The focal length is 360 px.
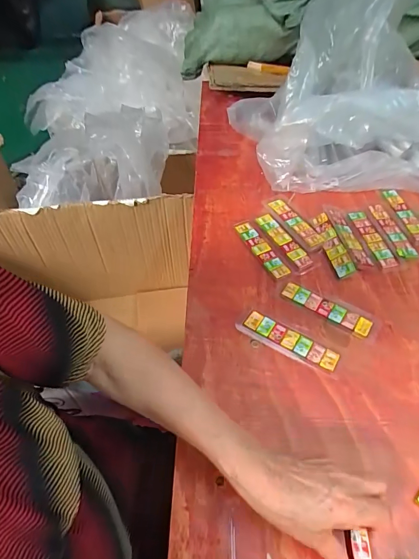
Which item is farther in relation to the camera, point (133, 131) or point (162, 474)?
point (133, 131)

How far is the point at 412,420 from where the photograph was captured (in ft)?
1.310

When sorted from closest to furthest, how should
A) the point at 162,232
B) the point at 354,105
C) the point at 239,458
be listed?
the point at 239,458
the point at 354,105
the point at 162,232

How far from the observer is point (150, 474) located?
1.808 feet

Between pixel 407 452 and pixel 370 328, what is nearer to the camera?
pixel 407 452

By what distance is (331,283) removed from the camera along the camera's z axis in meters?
0.511

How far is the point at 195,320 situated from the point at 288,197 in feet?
0.933

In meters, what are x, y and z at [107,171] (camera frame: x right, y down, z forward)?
(-0.310, -0.328, 1.106)

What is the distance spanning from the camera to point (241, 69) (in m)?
0.926

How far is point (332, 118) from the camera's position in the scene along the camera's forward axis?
1.831ft

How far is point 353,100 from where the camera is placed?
55.3cm

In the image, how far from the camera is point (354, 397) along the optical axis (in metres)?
0.415

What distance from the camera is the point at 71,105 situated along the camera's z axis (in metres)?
1.493

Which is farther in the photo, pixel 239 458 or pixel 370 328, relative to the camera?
pixel 370 328

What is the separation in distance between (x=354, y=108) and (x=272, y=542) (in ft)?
1.865

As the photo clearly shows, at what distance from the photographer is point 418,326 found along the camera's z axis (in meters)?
0.470

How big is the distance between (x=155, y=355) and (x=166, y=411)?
51 mm

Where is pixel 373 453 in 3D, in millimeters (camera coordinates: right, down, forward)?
(170, 180, 377)

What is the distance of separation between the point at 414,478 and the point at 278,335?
0.197 m

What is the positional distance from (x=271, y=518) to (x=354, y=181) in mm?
536

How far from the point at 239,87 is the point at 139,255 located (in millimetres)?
450

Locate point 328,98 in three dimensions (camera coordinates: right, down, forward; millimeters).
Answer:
(177, -269, 542)

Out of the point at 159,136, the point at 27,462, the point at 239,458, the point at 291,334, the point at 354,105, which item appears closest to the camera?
the point at 27,462
